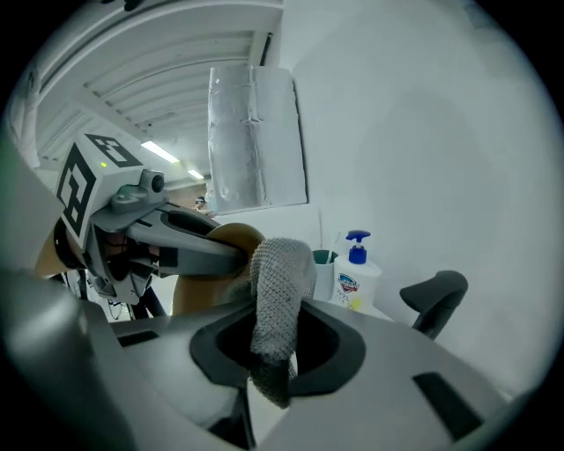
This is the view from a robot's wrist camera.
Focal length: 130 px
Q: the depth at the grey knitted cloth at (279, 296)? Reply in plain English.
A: Close to 2.7 inches.
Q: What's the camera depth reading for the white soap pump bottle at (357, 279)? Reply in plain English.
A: 7.8 inches or so.
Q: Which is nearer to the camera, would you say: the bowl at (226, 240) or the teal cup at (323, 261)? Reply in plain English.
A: The bowl.
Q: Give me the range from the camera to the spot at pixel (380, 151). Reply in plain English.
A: Roughly 8.9 inches.
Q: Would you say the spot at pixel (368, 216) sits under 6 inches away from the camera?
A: no
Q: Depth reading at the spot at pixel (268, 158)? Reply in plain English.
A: It's 18.7 inches away.
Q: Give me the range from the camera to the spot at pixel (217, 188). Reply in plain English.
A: 17.3 inches, roughly.
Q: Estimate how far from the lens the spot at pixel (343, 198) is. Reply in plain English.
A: It's 14.3 inches away.
